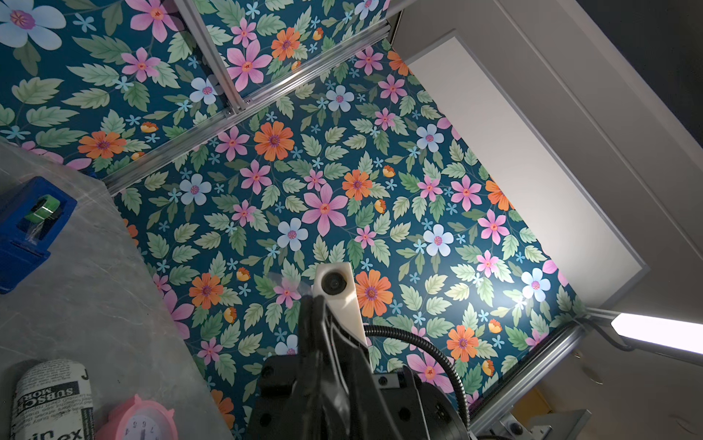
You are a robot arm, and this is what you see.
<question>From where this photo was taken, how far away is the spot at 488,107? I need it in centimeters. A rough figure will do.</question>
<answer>77</answer>
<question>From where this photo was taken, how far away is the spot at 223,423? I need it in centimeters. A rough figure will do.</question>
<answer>56</answer>
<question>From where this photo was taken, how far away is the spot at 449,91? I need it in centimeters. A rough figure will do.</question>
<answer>77</answer>
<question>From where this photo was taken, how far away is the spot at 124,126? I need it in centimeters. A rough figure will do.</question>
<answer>55</answer>
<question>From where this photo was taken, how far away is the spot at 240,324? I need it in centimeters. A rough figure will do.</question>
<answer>63</answer>
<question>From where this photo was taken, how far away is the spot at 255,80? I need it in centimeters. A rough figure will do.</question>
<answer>65</answer>
